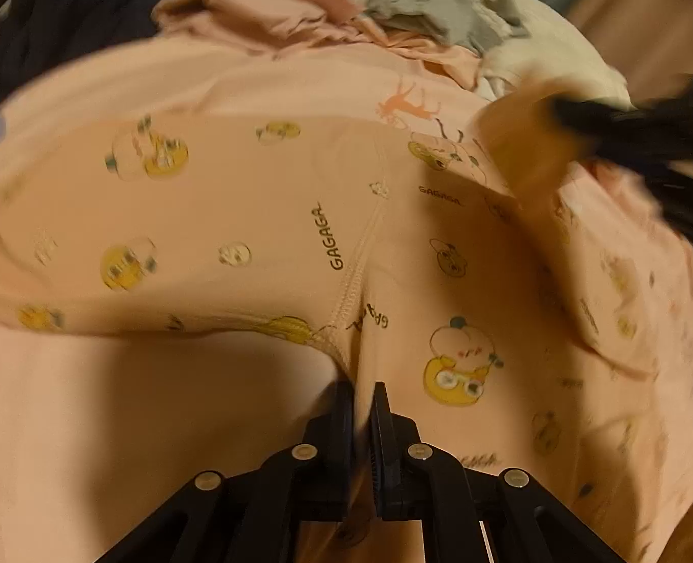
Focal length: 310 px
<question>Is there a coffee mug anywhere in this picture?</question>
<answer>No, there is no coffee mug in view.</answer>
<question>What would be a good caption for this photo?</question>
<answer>A black gripper pinches a peach garment printed with little cartoon characters, with more fabric piled behind it.</answer>
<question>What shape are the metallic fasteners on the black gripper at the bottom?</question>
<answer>The fasteners on the gripper are round.</answer>
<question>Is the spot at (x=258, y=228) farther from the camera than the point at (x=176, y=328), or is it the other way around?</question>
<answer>spot at (x=258, y=228)</answer>
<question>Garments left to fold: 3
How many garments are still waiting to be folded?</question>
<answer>There are 3 garments left to fold.</answer>
